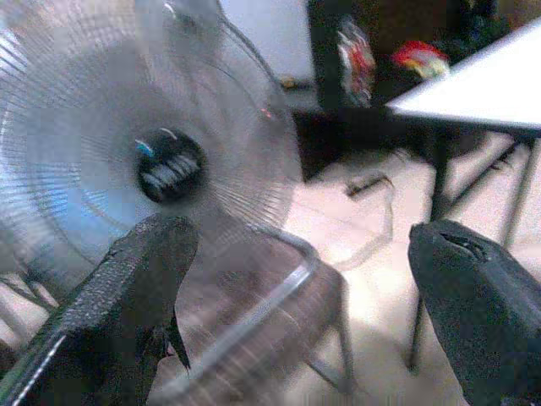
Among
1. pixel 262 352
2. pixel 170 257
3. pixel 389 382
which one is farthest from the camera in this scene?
pixel 389 382

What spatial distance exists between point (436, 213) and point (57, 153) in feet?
1.773

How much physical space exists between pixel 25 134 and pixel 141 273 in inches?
9.80

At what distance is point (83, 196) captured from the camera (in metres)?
0.277

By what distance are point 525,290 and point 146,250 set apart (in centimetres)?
7.4

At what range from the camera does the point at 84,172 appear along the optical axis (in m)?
0.276

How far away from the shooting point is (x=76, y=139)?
0.270 metres

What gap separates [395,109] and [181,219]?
573 mm

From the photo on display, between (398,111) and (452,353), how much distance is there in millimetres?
561

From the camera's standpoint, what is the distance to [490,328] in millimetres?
66

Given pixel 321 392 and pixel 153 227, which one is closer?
pixel 153 227

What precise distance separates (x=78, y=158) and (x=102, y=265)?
241mm

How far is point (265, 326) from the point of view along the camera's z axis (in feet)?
1.428

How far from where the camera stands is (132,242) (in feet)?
0.249

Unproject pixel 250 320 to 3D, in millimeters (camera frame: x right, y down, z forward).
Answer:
(-28, 149, 438)

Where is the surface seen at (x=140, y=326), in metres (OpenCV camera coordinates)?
(-0.026, 0.025, 0.068)

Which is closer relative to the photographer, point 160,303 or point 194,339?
point 160,303

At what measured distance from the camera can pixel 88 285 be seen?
0.064 meters

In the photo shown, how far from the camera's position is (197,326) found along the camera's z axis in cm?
44.6

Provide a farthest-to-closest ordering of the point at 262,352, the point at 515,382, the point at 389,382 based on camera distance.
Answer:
the point at 389,382 > the point at 262,352 > the point at 515,382

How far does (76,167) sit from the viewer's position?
274mm

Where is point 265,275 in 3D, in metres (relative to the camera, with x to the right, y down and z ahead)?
(-0.010, 0.105, 0.503)
